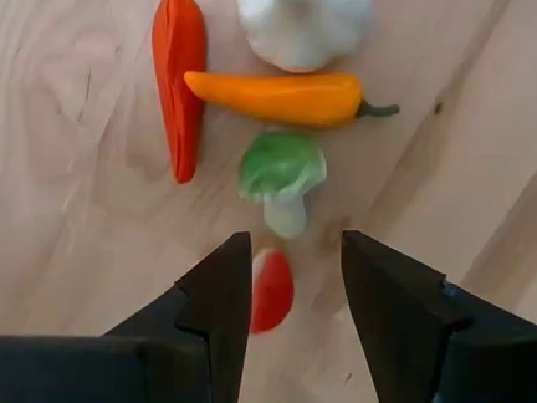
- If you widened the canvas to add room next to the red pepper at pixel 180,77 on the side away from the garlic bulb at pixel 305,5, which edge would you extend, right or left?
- left
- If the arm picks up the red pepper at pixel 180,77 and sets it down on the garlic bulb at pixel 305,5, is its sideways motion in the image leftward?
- no
